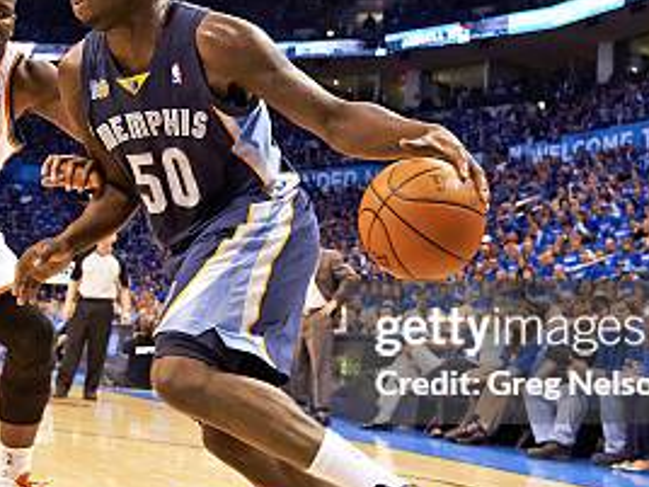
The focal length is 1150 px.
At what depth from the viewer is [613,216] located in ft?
60.9

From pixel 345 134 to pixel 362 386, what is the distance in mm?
8305

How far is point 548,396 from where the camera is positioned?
8.90 metres

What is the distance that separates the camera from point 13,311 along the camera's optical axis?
4.08 metres

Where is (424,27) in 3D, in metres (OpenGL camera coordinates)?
(2.62, 5.67, -30.37)

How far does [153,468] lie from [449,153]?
4049mm

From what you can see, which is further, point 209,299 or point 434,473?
point 434,473

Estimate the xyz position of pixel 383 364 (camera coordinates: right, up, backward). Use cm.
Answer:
(53, -110, -1062)

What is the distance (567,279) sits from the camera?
30.2 ft

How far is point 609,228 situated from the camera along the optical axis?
1812 cm

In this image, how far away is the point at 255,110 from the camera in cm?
297

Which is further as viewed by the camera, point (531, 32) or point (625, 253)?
point (531, 32)

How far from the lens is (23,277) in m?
3.42

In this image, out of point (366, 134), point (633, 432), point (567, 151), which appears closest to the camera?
point (366, 134)

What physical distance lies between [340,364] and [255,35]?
8.50 meters

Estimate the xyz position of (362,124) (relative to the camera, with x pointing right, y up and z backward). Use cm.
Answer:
(9, 28, -270)

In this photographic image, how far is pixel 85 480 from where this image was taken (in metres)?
5.42

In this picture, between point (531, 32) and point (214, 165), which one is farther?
point (531, 32)

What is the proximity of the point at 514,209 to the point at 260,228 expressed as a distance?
1898cm

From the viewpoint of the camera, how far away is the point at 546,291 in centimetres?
900

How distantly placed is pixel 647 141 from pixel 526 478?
16500 mm

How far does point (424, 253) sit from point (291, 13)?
30878 mm

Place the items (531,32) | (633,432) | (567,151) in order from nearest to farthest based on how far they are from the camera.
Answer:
1. (633,432)
2. (567,151)
3. (531,32)
